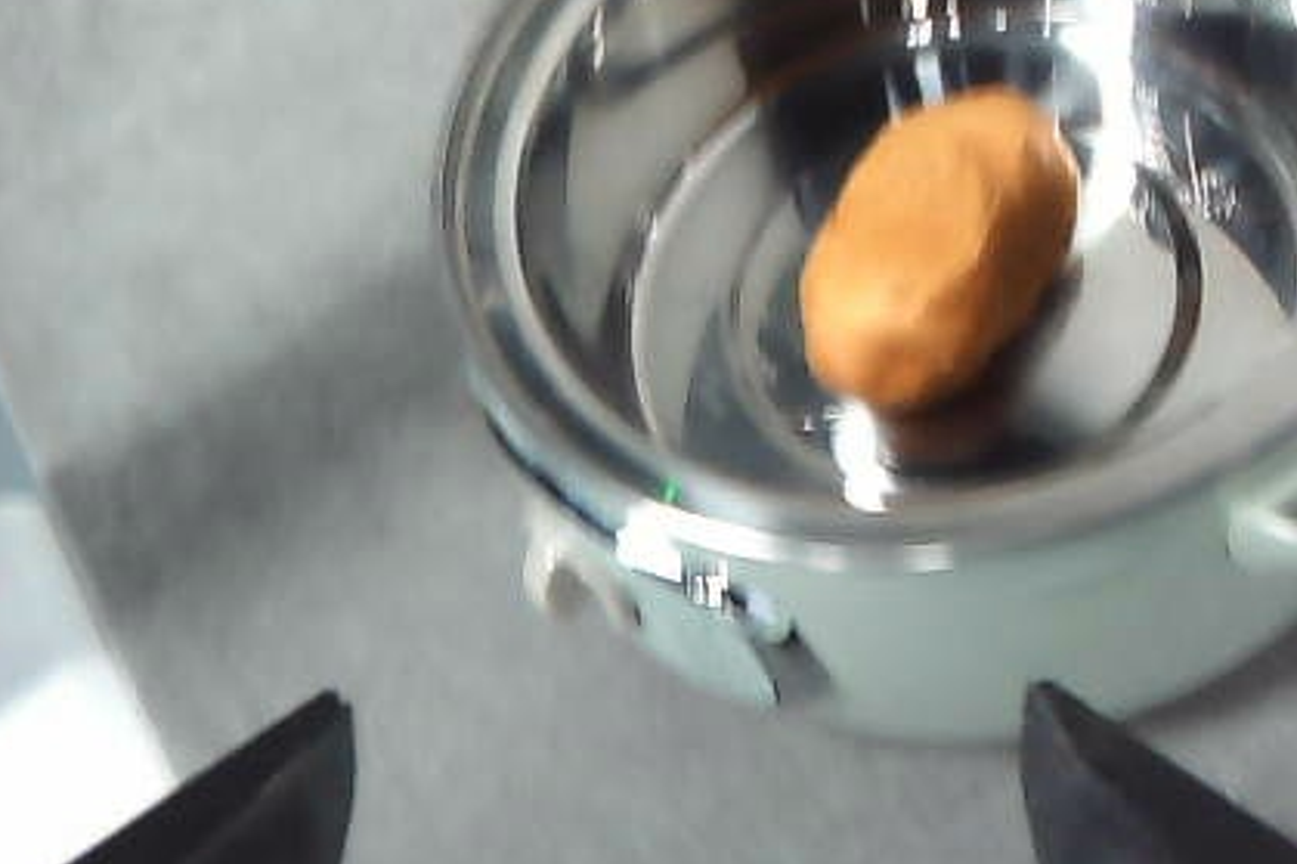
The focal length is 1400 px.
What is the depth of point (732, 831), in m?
0.393
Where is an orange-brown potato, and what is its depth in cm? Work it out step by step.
Location: (942, 246)
Endpoints: (853, 394), (1027, 98)
Size in the image = sqrt((1027 - 853)**2 + (394 - 98)**2) = 343 px
Actual size ~ 9.0 cm
Distance = focal length * actual size / size in the image = 1400 * 9.0 / 343 = 36.7 cm
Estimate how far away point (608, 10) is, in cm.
39.9
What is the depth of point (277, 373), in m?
0.521
